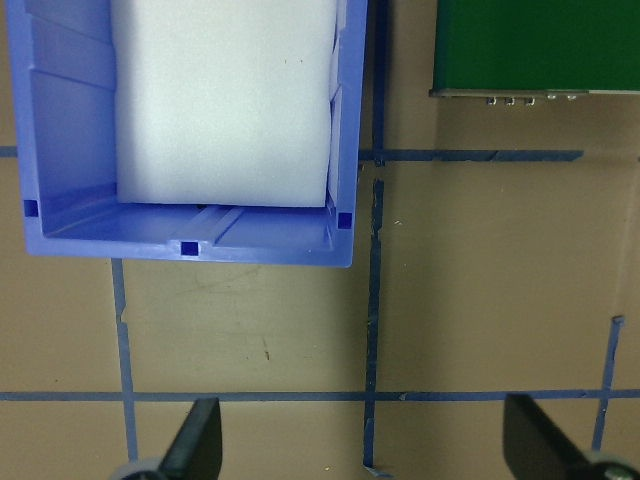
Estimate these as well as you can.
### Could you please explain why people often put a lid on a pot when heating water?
A lid traps heat and steam, so the water comes to a boil faster.

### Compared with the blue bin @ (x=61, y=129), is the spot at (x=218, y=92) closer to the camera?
no

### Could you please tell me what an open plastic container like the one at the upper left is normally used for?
Storing or carrying items

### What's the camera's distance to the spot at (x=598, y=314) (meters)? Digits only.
0.447

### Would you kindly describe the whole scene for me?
The view looks down on a brown surface marked with lines of blue tape that form a rough grid. A blue plastic bin lined with a white sheet sits at the upper left, and part of a green object with a metallic edge shows at the upper right. Two dark gripper fingers reach in from the bottom edge.

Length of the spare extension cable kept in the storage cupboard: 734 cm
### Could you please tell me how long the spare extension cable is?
734 cm

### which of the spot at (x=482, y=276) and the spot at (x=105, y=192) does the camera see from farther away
spot at (x=482, y=276)

